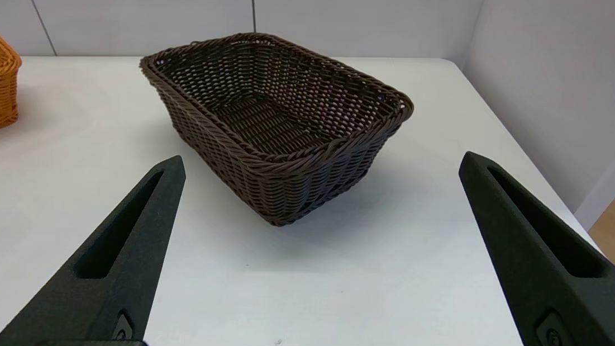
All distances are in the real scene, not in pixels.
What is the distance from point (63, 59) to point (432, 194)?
759mm

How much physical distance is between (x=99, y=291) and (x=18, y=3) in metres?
0.821

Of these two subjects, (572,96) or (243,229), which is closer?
(243,229)

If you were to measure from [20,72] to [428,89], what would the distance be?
75.5 centimetres

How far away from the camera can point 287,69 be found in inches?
19.48

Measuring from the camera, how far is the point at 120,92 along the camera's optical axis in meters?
0.598

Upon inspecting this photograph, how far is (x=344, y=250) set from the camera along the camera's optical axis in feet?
1.073

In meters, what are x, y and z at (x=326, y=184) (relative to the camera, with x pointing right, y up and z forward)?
(0.017, -0.011, 0.342)

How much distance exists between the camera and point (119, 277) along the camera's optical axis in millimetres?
72

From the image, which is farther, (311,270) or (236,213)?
(236,213)

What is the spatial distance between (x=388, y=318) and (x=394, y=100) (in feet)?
0.698

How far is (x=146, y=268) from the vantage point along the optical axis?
3.42 inches

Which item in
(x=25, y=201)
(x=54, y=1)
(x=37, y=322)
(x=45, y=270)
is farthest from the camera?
(x=54, y=1)

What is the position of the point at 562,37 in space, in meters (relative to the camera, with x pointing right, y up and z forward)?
(0.314, 0.166, 0.462)

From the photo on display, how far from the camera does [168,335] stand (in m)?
0.259

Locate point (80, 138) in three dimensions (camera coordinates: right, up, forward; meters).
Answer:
(-0.312, 0.047, 0.478)

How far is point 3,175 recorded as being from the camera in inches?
16.16

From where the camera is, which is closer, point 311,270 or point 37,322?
point 37,322

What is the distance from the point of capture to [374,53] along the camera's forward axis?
710 mm

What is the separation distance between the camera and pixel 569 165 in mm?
451

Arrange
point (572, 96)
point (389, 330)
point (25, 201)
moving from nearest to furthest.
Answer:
point (389, 330), point (25, 201), point (572, 96)

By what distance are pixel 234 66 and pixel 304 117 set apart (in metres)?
0.133

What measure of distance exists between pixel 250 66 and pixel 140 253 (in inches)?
19.18
